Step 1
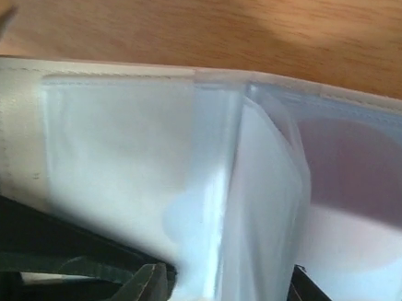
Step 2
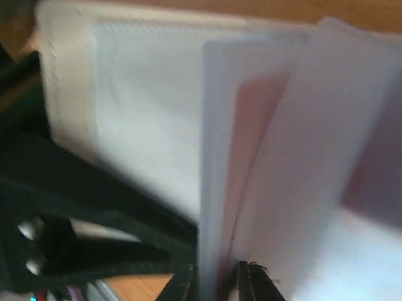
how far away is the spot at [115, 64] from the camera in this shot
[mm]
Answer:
About 104 mm
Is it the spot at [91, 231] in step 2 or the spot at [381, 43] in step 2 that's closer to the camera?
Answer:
The spot at [381, 43] in step 2
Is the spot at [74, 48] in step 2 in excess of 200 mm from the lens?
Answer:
Nope
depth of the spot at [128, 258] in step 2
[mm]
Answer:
About 134 mm
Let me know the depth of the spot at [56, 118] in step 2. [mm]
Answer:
About 113 mm
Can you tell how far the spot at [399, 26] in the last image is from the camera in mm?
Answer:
About 107 mm
